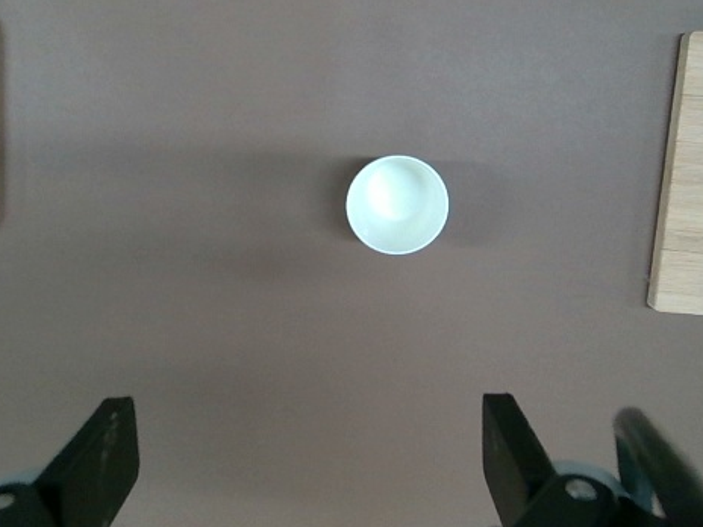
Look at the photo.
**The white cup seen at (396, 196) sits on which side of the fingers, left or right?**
My answer: right.

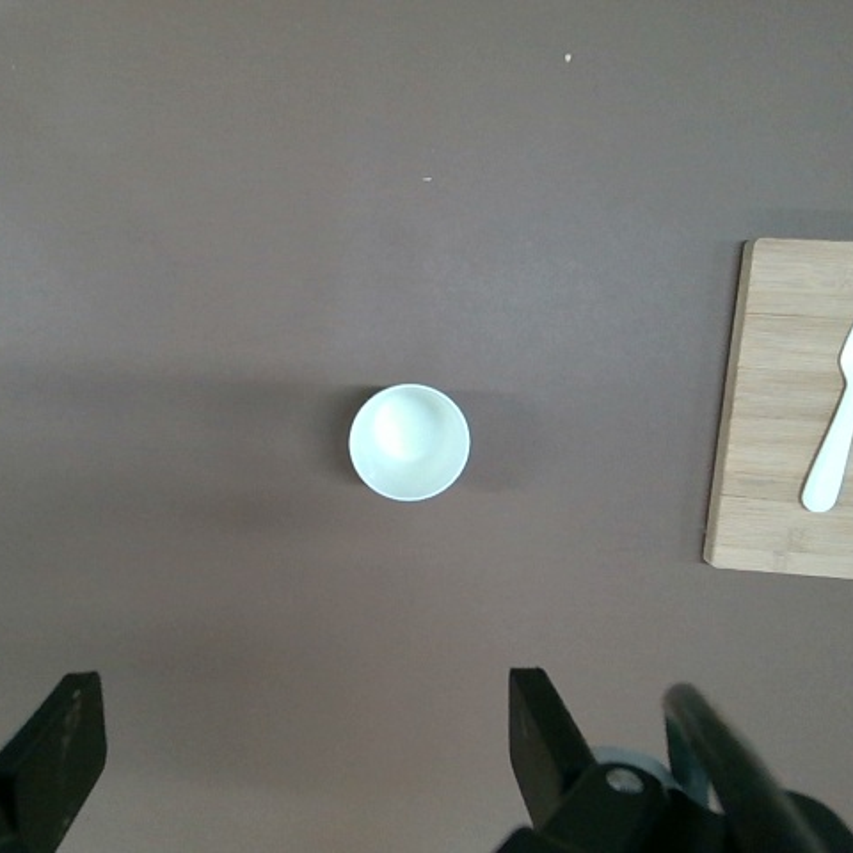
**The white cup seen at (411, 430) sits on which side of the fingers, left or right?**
My answer: right.

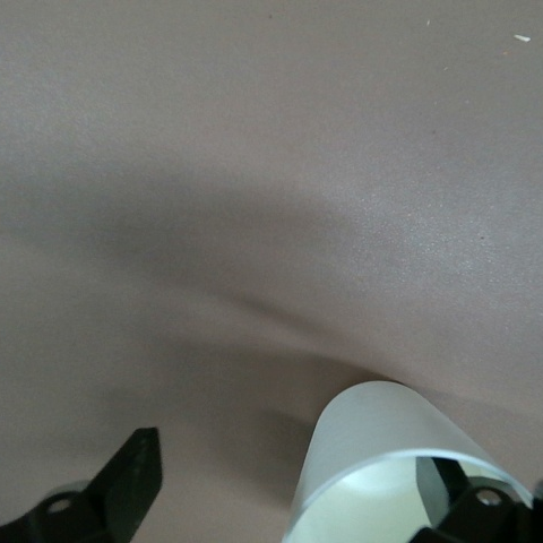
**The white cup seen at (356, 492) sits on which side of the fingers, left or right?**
My answer: right.

